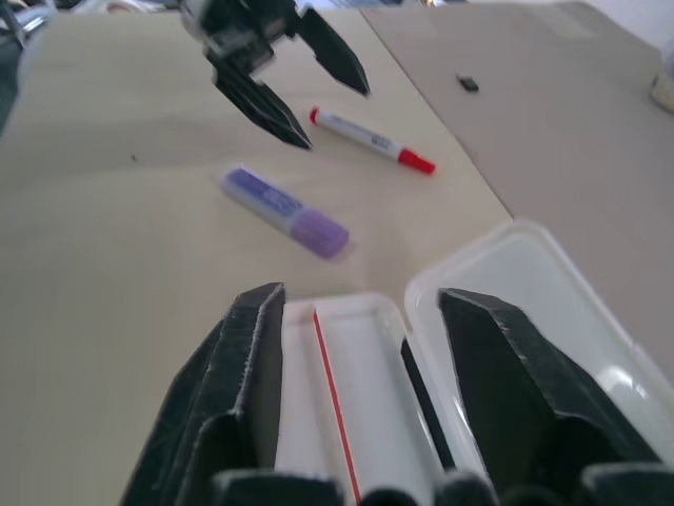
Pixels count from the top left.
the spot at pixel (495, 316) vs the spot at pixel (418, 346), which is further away Between the spot at pixel (495, 316) and the spot at pixel (418, 346), the more distant from the lens is the spot at pixel (418, 346).
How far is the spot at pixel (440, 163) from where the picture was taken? The camera is separated from the spot at pixel (440, 163) by 36.9 centimeters.
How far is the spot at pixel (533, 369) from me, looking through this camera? The camera sees the spot at pixel (533, 369) at a depth of 6.5 centimeters.
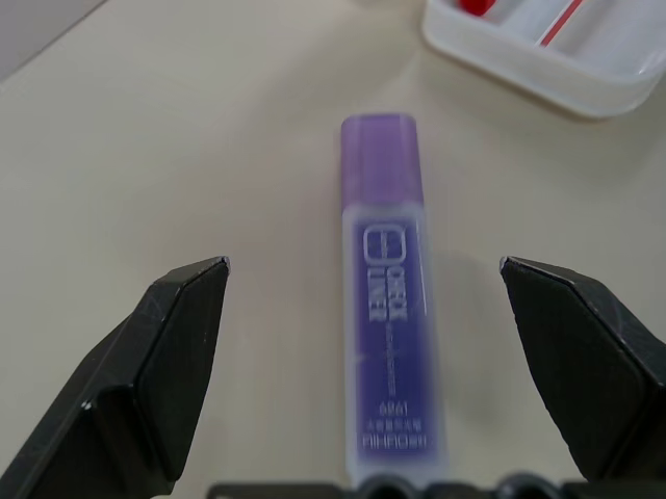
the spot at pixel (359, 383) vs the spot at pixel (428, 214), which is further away Between the spot at pixel (359, 383) and the spot at pixel (428, 214), the more distant from the lens is the spot at pixel (428, 214).
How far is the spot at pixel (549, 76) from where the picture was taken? The camera is separated from the spot at pixel (549, 76) by 14.4 centimeters.
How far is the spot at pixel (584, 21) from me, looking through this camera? The camera sees the spot at pixel (584, 21) at a depth of 15.8 centimeters.
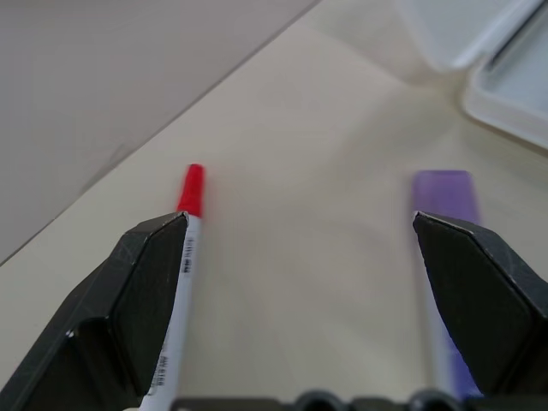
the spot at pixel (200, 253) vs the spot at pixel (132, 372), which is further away Between the spot at pixel (200, 253) and the spot at pixel (132, 372), the more distant from the lens is the spot at pixel (200, 253).
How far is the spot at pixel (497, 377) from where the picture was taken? The camera is separated from the spot at pixel (497, 377) by 6.7 centimeters.
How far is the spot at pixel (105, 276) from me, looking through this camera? The camera sees the spot at pixel (105, 276) at a depth of 6.5 centimeters.
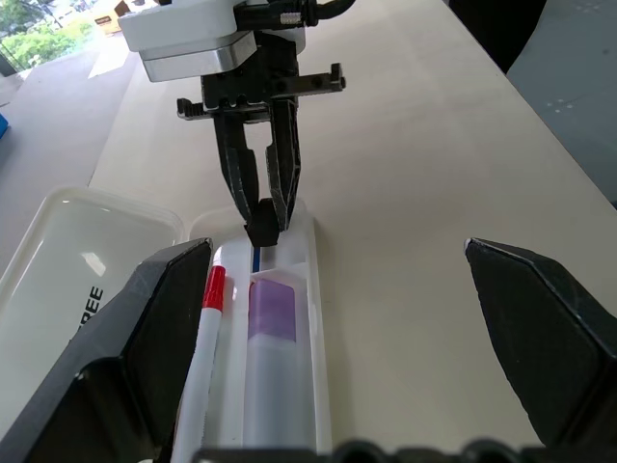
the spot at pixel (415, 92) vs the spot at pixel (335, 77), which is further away Between the spot at pixel (415, 92) and the spot at pixel (335, 77), the more distant from the lens is the spot at pixel (415, 92).
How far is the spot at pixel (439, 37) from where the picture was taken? The camera is separated from the spot at pixel (439, 37) by 36.6 centimeters.
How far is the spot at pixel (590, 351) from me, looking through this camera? The camera sees the spot at pixel (590, 351) at a depth of 6.1 centimeters.
